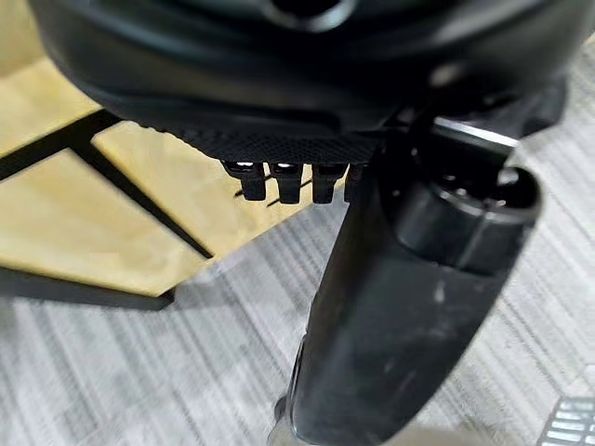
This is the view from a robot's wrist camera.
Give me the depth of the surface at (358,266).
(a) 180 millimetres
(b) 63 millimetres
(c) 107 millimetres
(b) 63 millimetres
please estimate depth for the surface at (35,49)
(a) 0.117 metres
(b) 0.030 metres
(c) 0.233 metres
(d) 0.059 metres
(a) 0.117 metres
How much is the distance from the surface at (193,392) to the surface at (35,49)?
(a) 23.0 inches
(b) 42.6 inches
(a) 23.0 inches
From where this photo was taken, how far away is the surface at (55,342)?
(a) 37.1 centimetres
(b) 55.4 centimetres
(b) 55.4 centimetres
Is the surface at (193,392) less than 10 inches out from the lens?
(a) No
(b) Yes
(a) No
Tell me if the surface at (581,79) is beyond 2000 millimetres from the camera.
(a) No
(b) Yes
(a) No
